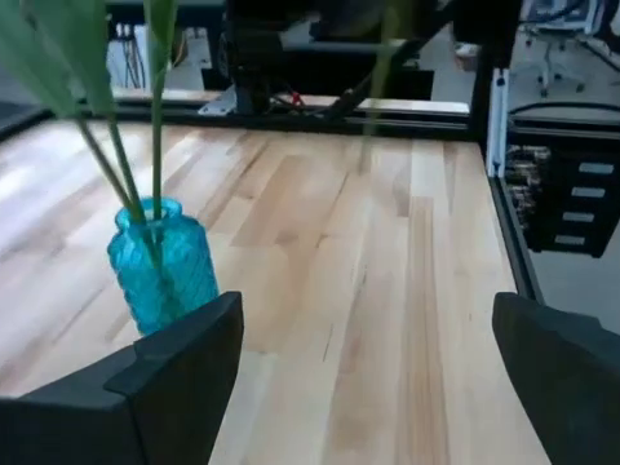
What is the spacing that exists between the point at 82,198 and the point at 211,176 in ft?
0.508

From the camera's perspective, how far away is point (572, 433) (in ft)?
0.243

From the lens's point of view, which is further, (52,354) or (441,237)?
(441,237)

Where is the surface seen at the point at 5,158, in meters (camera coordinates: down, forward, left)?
(-0.107, 0.624, 0.438)

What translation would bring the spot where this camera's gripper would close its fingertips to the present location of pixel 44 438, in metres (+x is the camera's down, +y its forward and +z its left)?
(0.001, -0.064, 0.044)

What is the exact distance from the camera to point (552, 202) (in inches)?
24.88

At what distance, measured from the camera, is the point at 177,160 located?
59.8cm

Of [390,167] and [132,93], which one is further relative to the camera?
[132,93]

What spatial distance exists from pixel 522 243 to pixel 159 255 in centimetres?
34.7

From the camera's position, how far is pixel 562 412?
0.077 meters

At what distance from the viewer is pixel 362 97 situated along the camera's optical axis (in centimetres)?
62.0

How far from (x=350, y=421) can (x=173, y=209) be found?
17.1cm

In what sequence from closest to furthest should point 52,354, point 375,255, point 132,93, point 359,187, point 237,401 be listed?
point 237,401 → point 52,354 → point 375,255 → point 359,187 → point 132,93

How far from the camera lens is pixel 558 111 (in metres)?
0.663

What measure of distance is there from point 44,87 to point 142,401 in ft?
0.631

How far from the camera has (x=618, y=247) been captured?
5.970ft

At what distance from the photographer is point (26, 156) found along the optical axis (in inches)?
24.66

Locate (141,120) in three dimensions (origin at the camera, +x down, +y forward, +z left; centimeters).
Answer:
(-19.1, 72.9, 28.6)

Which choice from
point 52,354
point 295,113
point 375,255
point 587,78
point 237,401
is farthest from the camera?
point 587,78

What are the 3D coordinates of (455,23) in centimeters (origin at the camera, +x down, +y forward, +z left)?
(-13.6, 26.6, -9.5)

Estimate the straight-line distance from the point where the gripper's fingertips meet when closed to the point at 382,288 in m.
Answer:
0.265

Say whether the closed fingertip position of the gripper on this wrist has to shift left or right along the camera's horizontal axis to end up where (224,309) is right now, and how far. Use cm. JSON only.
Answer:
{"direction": "left", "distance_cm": 3.5}

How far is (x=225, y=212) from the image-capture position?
1.575 feet

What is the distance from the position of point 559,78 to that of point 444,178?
164.48 inches

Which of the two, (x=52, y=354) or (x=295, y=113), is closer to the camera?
(x=52, y=354)

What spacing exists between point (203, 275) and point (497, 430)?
20.7 centimetres

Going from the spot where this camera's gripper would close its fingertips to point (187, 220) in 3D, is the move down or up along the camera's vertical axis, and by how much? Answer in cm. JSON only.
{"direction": "up", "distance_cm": 2.7}
